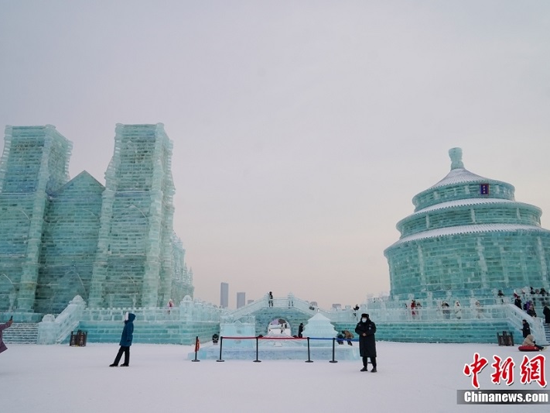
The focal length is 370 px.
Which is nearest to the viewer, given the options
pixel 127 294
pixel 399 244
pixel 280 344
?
pixel 280 344

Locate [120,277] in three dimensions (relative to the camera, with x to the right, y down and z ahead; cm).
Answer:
(-1191, 541, 2816)

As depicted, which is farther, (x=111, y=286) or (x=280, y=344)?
(x=111, y=286)

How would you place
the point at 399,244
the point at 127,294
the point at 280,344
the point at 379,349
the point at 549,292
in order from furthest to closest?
the point at 399,244 > the point at 127,294 > the point at 549,292 > the point at 379,349 > the point at 280,344

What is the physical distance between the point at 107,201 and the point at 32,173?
7.65 metres

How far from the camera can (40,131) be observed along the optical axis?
31491 millimetres

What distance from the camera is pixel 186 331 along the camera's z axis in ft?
69.2

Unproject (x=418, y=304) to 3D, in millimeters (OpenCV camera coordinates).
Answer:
(9934, 6823, 25773)

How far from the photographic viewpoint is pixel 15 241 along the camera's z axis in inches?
1154

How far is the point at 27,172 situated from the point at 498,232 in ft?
128

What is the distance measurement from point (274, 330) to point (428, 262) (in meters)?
25.9

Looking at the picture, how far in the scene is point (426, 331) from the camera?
2150 cm

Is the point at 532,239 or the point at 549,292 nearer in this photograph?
the point at 549,292

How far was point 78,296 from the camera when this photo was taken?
23.6 metres

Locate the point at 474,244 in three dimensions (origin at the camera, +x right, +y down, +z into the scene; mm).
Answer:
(16182, 3072, 30171)

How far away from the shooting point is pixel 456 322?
20555 millimetres

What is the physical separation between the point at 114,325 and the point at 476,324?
20.4 meters

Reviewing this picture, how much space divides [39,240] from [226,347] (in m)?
23.5

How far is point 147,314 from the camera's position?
21897 millimetres

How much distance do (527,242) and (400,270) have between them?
10297 millimetres

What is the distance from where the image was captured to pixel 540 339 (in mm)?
16298

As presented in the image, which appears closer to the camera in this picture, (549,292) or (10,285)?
(549,292)

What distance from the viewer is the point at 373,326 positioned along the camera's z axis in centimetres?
941
